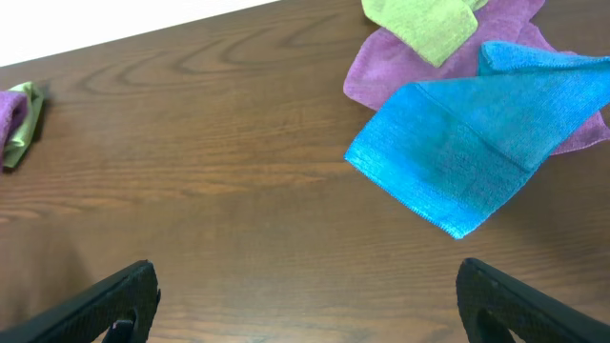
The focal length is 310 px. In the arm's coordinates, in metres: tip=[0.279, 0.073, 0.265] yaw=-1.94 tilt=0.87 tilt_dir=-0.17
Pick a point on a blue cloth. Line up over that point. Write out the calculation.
Blue cloth: pixel (466, 143)
Spot straight below the gripper: (358, 300)
Error right in the picture ≈ 0.134 m
Error up in the picture ≈ 0.168 m
Picture right, in the arm's axes = (cos(yaw), sin(yaw)) = (cos(-1.94), sin(-1.94)) = (-0.361, -0.933)
Picture up, in the arm's axes = (-sin(yaw), cos(yaw)) = (0.933, -0.361)
Move = error right × picture right + error up × picture up = 0.134 × (-0.361, -0.933) + 0.168 × (0.933, -0.361) = (0.108, -0.186) m
New position = tip + move = (0.279, 0.073) + (0.108, -0.186) = (0.387, -0.113) m
Distance to move = √(0.108² + (-0.186)²) = 0.215 m
Lined up to begin with (within 0.02 m)? 0.215 ≥ 0.02, so no
